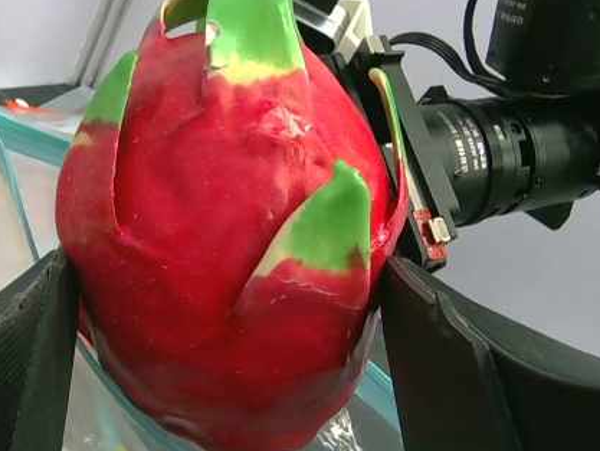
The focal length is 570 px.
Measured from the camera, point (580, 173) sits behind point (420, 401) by 15.1 centimeters.
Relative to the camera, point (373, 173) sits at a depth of 13.2 centimeters.
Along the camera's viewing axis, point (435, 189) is 21.3 centimeters out.
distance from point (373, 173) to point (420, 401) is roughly 5.0 centimeters
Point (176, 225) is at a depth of 11.6 centimeters.
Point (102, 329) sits 12.6 centimeters from the camera.
